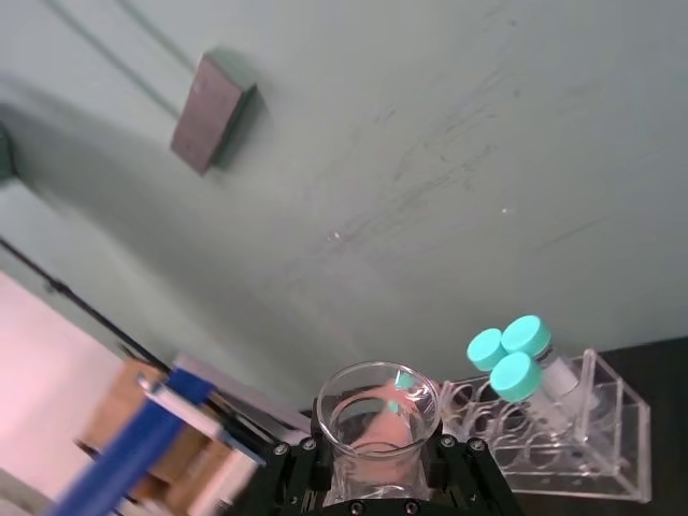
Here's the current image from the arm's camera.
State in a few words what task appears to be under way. Handling a glass beaker
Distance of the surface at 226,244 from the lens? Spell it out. one hundred fourteen centimetres
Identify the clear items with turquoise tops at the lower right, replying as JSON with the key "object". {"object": "capped tubes"}
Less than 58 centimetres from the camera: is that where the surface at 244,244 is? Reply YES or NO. NO
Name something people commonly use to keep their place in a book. A bookmark
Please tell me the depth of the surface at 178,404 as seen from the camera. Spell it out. fifty-nine centimetres
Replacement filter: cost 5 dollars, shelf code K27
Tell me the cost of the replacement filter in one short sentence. The replacement filter costs 5 dollars.
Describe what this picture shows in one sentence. A black gripper holds a clear glass beaker beside a transparent rack of teal-capped tubes, with a grey-green surface behind them and a blurry blue object at the lower left.
